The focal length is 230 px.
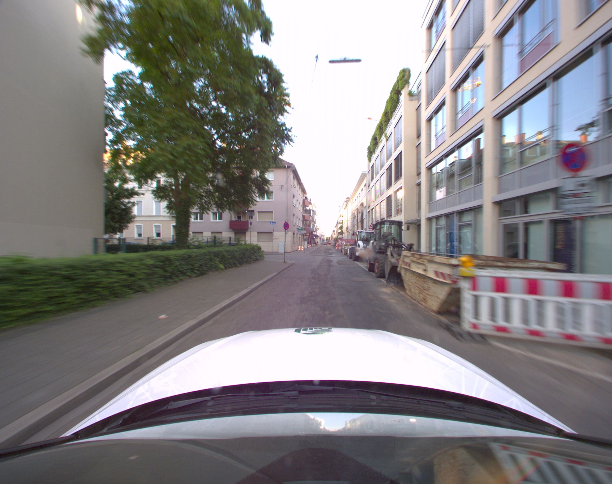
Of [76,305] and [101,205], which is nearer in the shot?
[76,305]

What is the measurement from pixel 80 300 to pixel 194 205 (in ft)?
43.6

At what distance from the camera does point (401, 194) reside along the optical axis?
20.2 m

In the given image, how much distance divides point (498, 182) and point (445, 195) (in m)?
4.04

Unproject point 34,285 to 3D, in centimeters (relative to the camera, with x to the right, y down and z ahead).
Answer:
(-484, 78, 402)

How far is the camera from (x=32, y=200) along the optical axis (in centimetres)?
752

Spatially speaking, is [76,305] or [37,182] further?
[37,182]

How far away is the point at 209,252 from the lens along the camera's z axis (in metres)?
9.91

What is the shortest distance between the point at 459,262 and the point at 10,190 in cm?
1207

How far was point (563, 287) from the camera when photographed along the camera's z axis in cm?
334

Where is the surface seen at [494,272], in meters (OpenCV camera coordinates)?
(2.90, 0.49, 3.61)

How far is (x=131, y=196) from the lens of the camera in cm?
1896

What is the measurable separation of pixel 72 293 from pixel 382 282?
8178 millimetres

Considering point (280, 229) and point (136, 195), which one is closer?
point (136, 195)

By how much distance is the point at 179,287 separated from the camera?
6.97 meters

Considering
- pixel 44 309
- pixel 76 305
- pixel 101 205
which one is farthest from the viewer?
pixel 101 205

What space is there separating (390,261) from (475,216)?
5.63 metres

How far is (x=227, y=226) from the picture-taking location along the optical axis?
31433mm

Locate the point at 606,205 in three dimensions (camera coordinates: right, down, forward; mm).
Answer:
(7225, -838, 5593)

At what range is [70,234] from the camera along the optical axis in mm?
9222

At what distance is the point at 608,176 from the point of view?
18.5 ft

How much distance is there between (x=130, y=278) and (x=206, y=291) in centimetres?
186

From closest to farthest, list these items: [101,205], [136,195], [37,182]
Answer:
[37,182], [101,205], [136,195]
